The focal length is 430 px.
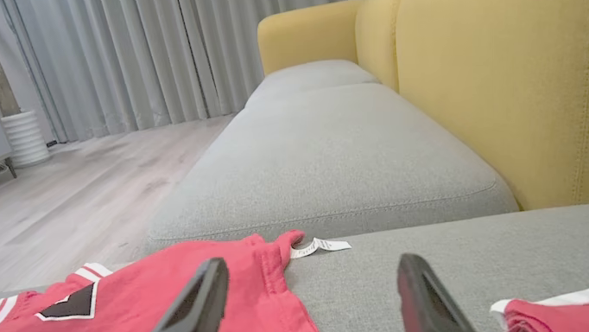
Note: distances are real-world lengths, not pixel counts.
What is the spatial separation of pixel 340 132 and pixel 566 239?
54.4 centimetres

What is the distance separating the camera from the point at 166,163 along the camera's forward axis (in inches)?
96.19

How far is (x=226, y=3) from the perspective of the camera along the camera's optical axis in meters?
3.47

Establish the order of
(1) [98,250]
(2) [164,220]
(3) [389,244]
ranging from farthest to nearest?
(1) [98,250]
(2) [164,220]
(3) [389,244]

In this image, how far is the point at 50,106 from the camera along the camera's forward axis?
3700mm

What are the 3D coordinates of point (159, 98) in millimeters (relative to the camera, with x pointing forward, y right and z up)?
(3673, -1110, 543)

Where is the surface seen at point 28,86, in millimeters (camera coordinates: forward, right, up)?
(3580, -2131, 628)

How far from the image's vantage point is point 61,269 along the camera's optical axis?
1.34 m

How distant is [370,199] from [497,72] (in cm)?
29.4

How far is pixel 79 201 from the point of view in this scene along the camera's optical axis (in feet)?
6.69

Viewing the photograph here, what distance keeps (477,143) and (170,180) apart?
5.395 ft

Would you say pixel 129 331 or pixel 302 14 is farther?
pixel 302 14

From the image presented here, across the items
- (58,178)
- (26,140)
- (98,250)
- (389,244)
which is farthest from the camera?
(26,140)

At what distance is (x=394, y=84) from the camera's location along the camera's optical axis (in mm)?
1583

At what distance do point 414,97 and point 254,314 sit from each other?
109.9cm

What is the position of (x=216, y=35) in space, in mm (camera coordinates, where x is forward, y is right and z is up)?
(3529, -604, 998)

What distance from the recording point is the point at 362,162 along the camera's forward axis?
67.0 cm

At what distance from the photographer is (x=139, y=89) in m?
3.65

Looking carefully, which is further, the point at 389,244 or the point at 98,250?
the point at 98,250

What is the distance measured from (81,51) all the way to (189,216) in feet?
11.37

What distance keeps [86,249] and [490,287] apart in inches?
57.81

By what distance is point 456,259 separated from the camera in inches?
13.40

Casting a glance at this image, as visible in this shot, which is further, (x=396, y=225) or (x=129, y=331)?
(x=396, y=225)
